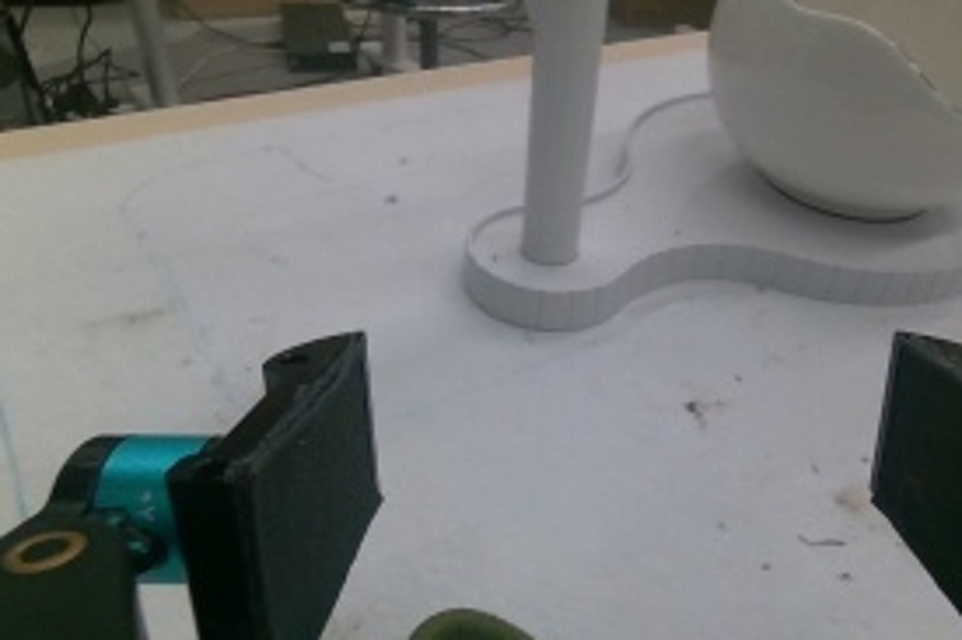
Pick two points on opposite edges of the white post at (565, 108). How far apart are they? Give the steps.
True size ≈ 1.8 cm
Edge pixels: (534, 105), (593, 111)
Size in pixels = √((593 - 534)² + (111 - 105)²) = 59 px
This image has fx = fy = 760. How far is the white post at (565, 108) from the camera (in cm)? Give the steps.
Distance = focal length · true size / size in pixels = 760 · 1.8 / 59 = 23.2 cm
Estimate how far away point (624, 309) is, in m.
0.26
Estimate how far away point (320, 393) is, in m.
0.09
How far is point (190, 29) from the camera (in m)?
2.09
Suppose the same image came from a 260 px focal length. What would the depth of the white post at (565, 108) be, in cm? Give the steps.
Distance = focal length · true size / size in pixels = 260 · 1.8 / 59 = 7.9 cm
